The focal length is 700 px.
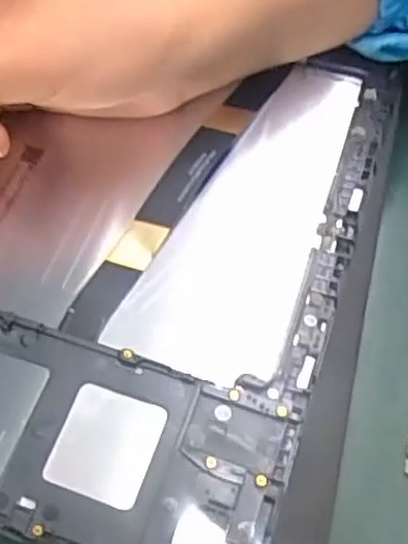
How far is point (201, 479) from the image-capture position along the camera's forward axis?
0.191 metres

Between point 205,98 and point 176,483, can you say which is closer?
point 176,483

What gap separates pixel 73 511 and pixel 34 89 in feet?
0.405

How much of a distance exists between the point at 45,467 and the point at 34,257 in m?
0.091

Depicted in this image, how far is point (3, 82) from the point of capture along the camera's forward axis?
0.674 feet

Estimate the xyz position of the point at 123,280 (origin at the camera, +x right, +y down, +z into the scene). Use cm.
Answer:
(-2.7, 0.3, 22.5)

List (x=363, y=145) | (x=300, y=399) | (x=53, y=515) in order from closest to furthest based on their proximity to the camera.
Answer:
(x=53, y=515)
(x=300, y=399)
(x=363, y=145)

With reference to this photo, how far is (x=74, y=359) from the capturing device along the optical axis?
210 millimetres

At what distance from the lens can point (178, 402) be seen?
20.3 centimetres

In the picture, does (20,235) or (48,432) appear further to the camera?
(20,235)

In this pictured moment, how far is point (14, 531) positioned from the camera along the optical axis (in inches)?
7.20

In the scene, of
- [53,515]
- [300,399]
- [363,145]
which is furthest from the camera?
[363,145]

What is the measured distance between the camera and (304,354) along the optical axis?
0.693 ft

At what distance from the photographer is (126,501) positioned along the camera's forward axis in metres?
0.188

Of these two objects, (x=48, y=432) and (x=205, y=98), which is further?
(x=205, y=98)

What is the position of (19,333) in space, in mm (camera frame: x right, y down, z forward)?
(-58, 19, 213)

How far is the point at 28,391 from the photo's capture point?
0.205 meters

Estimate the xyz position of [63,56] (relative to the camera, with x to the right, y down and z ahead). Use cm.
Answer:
(-4.2, -6.4, 20.7)

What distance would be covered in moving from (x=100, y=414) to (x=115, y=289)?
4.3 cm

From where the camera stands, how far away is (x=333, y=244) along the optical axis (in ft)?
0.767

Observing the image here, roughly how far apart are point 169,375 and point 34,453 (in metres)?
0.045

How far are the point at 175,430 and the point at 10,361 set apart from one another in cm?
5.5

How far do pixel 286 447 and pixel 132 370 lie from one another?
0.050 metres
